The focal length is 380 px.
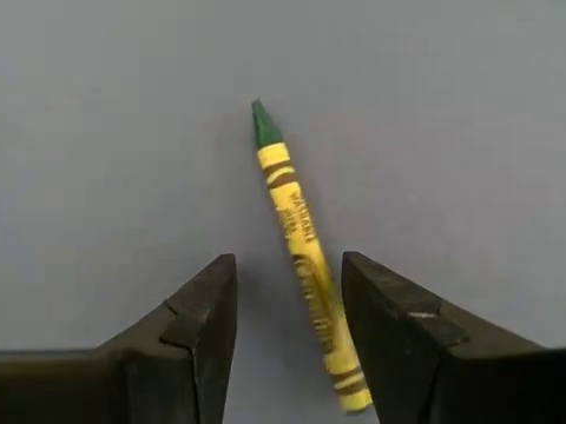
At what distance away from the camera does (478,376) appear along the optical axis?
55 mm

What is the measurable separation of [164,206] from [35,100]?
5.1 cm

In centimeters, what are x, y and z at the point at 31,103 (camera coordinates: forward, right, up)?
(11.0, -7.7, 3.3)

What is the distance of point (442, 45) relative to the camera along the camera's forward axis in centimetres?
12.3

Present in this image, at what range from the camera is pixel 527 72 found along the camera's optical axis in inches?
4.92

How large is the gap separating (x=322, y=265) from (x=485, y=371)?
59 millimetres

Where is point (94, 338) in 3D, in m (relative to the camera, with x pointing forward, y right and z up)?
(0.107, -0.055, -0.037)

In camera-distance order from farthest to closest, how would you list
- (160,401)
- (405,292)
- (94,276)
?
(94,276)
(405,292)
(160,401)

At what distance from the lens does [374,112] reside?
0.120 metres

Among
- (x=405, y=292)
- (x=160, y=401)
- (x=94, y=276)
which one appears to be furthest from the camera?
(x=94, y=276)

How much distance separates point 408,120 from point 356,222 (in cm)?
3.5

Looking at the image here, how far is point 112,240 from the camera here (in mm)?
110

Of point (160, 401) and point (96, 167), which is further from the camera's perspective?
point (96, 167)

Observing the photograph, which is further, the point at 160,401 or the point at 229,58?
the point at 229,58

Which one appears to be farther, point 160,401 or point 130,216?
point 130,216

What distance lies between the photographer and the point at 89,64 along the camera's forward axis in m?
0.112

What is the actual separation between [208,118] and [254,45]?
0.027 metres

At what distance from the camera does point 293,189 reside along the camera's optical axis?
0.109 m

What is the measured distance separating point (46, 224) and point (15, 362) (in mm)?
89

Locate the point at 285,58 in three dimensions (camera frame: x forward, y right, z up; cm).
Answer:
(11.8, 0.1, 4.7)

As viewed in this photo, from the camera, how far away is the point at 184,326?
0.063 meters

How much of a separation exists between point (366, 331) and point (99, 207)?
0.267 ft

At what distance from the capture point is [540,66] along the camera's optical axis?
4.94 inches
